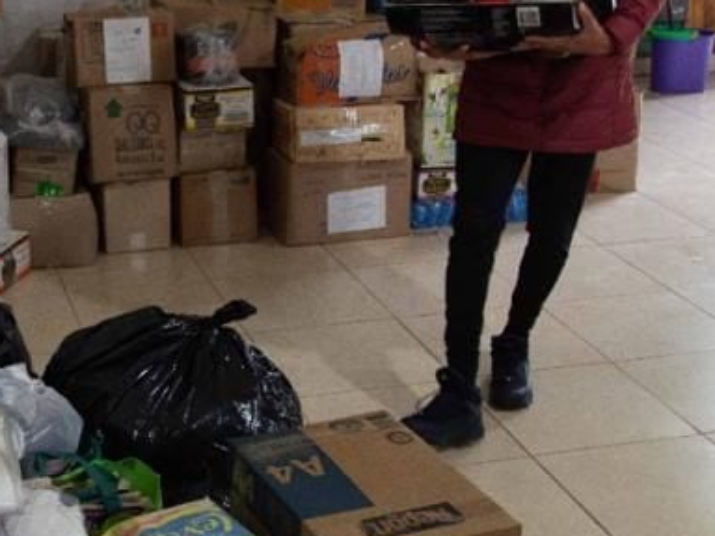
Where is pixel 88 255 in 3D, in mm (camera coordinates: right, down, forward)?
(-834, -37, 3969)

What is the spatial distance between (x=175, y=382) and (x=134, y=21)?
182 cm

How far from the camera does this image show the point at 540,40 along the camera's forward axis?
255 centimetres

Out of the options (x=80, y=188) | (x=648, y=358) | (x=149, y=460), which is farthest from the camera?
(x=80, y=188)

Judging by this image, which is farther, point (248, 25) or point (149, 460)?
point (248, 25)

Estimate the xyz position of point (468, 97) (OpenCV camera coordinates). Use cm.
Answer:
(23, -37, 283)

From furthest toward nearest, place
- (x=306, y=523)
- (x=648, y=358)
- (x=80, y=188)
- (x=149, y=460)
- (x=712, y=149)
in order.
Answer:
(x=712, y=149), (x=80, y=188), (x=648, y=358), (x=149, y=460), (x=306, y=523)

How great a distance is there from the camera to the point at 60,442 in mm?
2273

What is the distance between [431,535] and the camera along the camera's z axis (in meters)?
1.88

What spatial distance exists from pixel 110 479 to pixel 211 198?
206 cm

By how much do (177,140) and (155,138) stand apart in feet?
0.28

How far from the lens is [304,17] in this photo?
4.24 metres

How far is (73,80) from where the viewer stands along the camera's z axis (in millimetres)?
3979

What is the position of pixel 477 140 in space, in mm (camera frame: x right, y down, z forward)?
(250, -273, 2822)

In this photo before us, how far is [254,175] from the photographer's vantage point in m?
4.16

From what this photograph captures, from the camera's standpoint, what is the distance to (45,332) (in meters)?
3.45

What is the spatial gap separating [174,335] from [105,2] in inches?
87.0

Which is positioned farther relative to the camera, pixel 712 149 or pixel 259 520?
pixel 712 149

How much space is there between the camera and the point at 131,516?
2.10 metres

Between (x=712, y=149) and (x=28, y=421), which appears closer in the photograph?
(x=28, y=421)

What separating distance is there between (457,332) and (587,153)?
0.49m

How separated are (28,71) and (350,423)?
2.78 metres

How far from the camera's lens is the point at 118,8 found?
4.06m
